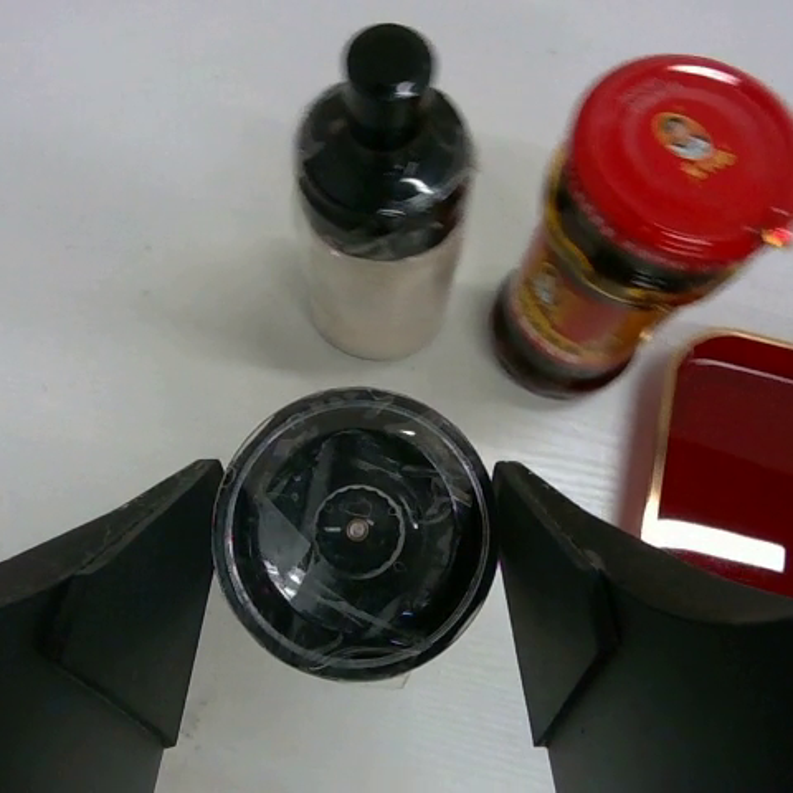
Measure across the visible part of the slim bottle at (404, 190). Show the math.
Actual size: about 5.4 cm
Edge pixels: (297, 197), (469, 187)
Apparent size = sqrt((469 - 297)^2 + (197 - 187)^2) = 172 px
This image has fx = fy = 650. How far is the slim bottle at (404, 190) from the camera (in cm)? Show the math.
Distance from the camera = focal length * actual size / apparent size = 650 * 5.4 / 172 = 20.4 cm
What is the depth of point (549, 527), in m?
0.102
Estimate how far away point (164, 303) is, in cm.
30.3
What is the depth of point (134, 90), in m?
0.339
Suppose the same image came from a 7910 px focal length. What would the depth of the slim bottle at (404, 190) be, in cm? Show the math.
Distance from the camera = focal length * actual size / apparent size = 7910 * 5.4 / 172 = 248.3 cm
